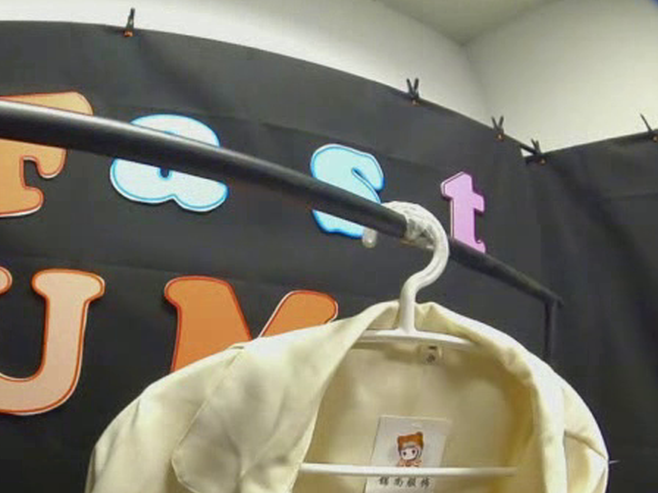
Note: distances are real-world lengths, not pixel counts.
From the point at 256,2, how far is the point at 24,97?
828 millimetres

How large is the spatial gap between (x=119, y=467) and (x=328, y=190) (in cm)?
24.7

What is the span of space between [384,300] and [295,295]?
0.19 m

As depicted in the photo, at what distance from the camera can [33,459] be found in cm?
65.4

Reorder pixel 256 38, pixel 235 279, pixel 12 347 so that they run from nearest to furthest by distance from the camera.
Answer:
pixel 12 347, pixel 235 279, pixel 256 38

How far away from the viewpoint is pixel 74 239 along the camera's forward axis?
2.573ft

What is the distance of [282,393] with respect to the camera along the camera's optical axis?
0.908 ft

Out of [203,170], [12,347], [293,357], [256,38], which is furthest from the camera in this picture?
[256,38]

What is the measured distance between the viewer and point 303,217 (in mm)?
1006

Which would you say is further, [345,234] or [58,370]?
[345,234]

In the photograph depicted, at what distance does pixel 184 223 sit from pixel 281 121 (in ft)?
1.35

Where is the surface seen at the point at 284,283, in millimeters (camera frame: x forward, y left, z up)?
(938, 90, -84)

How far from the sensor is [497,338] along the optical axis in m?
0.32

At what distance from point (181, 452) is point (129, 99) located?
0.97 metres

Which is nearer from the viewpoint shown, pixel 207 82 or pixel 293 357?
pixel 293 357

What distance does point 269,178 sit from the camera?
0.25m

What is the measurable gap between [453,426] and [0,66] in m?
1.15

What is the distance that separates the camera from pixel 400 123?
1.20m

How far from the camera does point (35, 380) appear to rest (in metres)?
0.69

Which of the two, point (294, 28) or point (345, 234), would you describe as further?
point (294, 28)

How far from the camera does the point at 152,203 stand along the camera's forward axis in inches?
34.64

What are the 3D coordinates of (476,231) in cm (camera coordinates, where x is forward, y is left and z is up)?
(111.7, -37.1, 5.6)

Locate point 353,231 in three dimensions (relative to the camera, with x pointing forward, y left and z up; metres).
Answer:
(1.021, -0.054, 0.038)
